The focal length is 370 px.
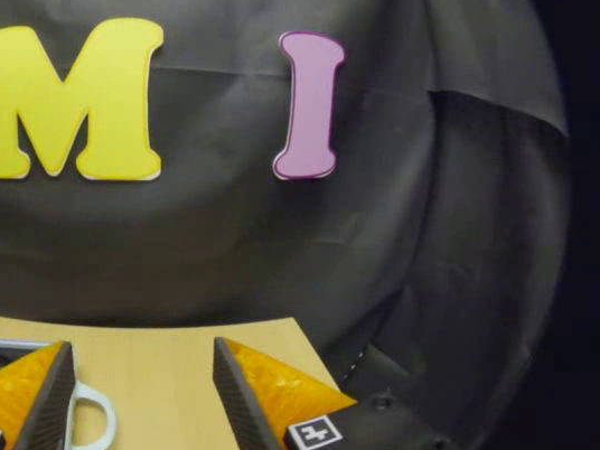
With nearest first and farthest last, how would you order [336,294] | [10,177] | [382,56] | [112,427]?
[112,427] < [10,177] < [382,56] < [336,294]

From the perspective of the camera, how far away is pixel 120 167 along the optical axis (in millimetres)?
553

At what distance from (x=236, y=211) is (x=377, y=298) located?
1.863ft

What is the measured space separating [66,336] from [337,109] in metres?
0.783

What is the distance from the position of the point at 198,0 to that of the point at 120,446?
88.9 centimetres

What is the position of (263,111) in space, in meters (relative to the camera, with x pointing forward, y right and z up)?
(0.610, -0.056, 0.229)

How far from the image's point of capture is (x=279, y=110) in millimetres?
622

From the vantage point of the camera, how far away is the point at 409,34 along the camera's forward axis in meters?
0.794

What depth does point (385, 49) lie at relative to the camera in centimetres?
75.2

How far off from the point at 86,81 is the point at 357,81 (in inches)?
21.90

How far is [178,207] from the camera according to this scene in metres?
0.614

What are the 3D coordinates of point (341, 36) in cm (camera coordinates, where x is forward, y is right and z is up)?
(65.5, 12.9, 42.9)

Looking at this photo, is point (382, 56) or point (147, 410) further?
point (382, 56)

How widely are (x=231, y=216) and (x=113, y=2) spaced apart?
0.522 m

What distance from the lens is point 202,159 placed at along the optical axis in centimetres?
60.0

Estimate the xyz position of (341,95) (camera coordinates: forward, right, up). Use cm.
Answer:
(69.4, 10.6, 29.1)

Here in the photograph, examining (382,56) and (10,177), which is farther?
(382,56)

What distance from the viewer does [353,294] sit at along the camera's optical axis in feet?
3.132

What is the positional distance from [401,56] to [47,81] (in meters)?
0.820

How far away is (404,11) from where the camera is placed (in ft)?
2.520

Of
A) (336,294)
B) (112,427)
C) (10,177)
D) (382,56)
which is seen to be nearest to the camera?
(112,427)

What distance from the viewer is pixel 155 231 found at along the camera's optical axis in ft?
2.031

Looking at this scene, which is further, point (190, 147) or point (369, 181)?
point (369, 181)
